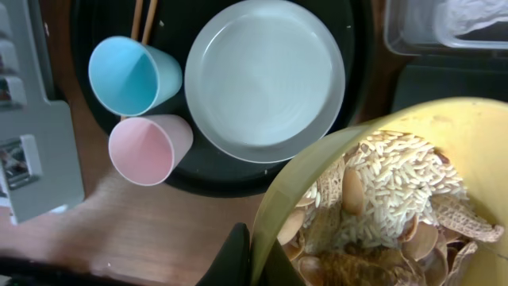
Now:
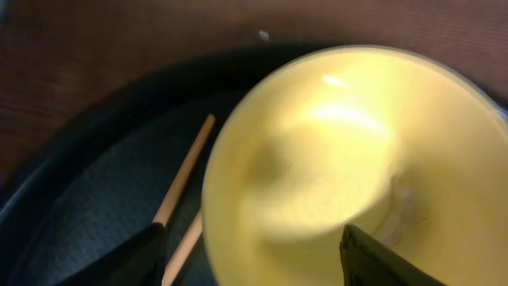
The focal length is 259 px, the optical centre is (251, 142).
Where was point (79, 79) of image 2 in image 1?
out of view
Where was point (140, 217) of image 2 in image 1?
out of view
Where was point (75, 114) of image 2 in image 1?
out of view
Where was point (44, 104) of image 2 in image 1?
out of view
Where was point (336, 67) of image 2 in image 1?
out of view
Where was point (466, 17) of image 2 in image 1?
out of view
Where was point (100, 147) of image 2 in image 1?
out of view
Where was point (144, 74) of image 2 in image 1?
out of view
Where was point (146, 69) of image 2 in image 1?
out of view
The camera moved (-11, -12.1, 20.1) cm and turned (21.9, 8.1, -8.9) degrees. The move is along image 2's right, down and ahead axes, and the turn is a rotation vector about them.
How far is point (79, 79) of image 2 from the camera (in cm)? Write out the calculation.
In image 1: out of view, so can't triangulate
Estimated depth ≈ 15.3 cm
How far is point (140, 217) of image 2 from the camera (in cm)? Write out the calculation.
In image 1: out of view, so can't triangulate
Estimated depth ≈ 14.0 cm
